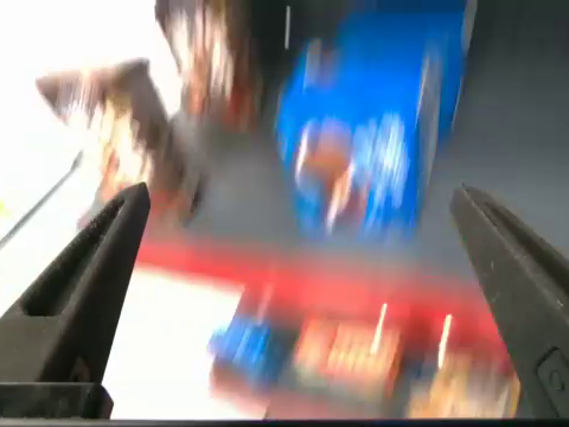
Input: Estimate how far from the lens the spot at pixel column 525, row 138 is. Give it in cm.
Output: It's roughly 32.8cm from the lens.
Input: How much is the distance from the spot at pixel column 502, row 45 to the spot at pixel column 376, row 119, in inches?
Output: My estimate is 11.0in.
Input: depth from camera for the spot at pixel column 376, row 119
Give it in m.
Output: It's about 0.234m away.
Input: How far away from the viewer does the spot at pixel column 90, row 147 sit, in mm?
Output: It's roughly 318mm from the lens.
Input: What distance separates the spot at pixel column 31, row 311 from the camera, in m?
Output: I'd say 0.076m.
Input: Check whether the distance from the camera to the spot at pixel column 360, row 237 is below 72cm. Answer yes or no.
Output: yes
